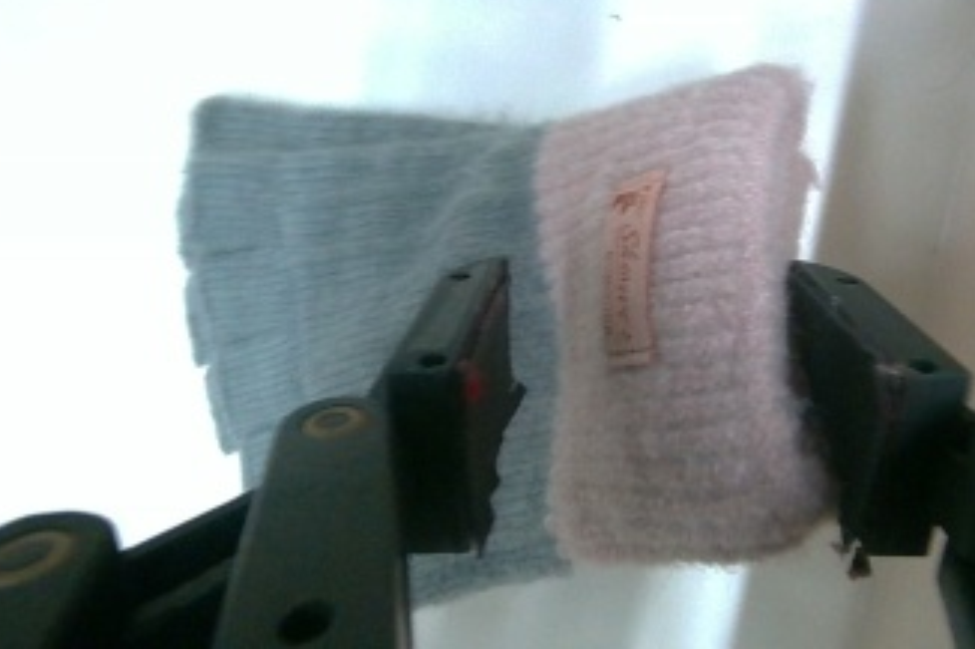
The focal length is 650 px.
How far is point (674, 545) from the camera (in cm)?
9.6
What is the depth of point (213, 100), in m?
0.177
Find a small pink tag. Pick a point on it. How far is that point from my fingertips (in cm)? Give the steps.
Where the fingertips would meet: at (645, 327), depth ≈ 11.2 cm
Small pink tag: at (632, 207), depth ≈ 10.1 cm
Ahead = object depth − fingertip depth = 10.1 − 11.2 = -1.1 cm
Right of the fingertips ≈ -0.3 cm
Down from the fingertips ≈ -1.9 cm
Total distance = √(ahead² + right² + down²) = √((-1.1)² + (-0.3)² + (-1.9)²) = 2.2 cm
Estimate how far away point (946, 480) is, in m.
0.073
